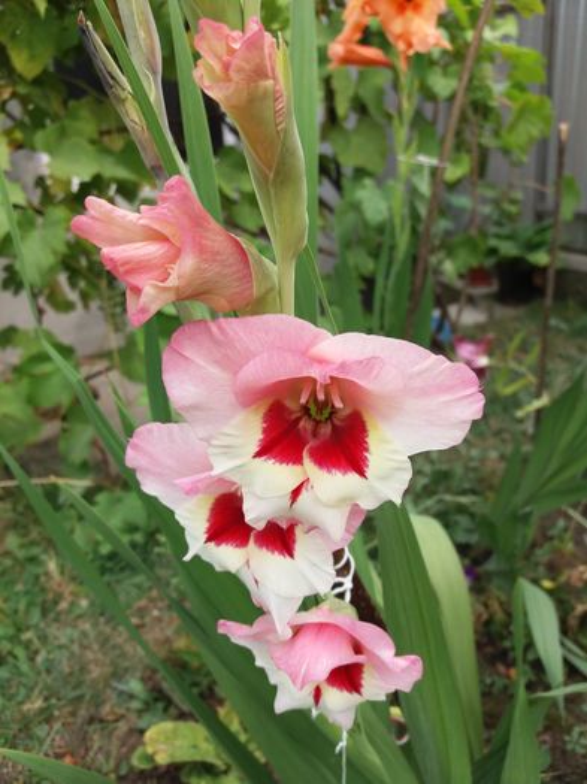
Which object is bigger overall: the pink gladiolus bloom near (315, 411) or the flower bud near (260, 123)? Use a full sentence.
Looking at the pink gladiolus bloom near (315, 411) and the flower bud near (260, 123), the one that is larger in reality is the pink gladiolus bloom.
Could you tell me how far apart the flower bud near (260, 123) and the pink gladiolus bloom near (315, 411) really are? Round it. Use a full sentence.
The Euclidean distance from the flower bud near (260, 123) to the pink gladiolus bloom near (315, 411) measures 11 cm.
Say the depth of the flower bud near (260, 123). Round it. Tell me briefly.
The flower bud near (260, 123) sits 42 cm from the camera.
